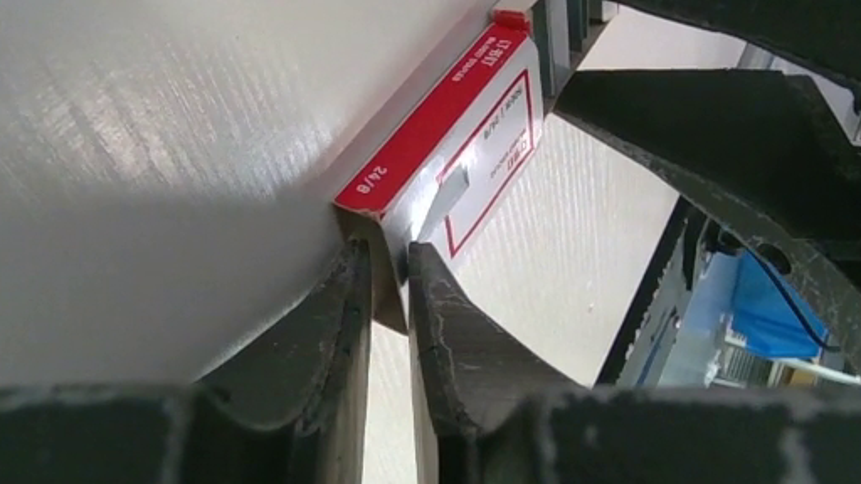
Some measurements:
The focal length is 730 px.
Sideways adjustment for the white-and-red box at (429, 185) in m? Answer: 0.009 to the right
how far ahead along the gripper direction is the white-and-red box at (429, 185)
Answer in m. Digits only. Answer: 0.014
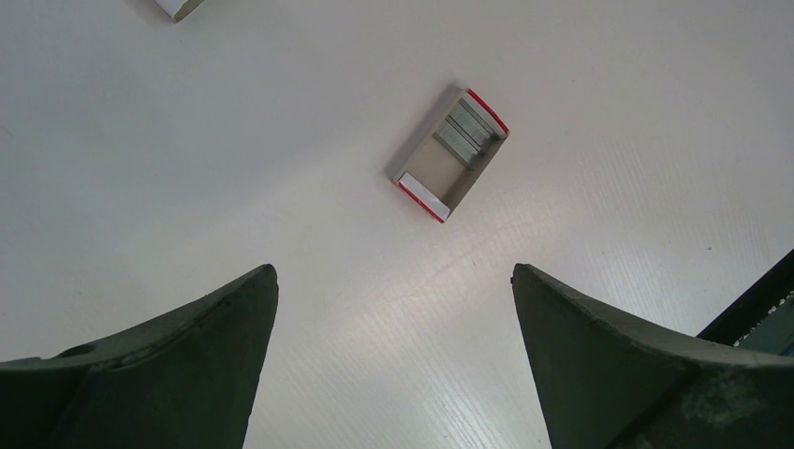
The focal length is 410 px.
Sideways adjustment for the small red-edged box at (445, 166) in m? Answer: 0.029 to the right
how far ahead along the gripper direction is the small red-edged box at (445, 166)
Answer in m. Digits only. Answer: 0.096
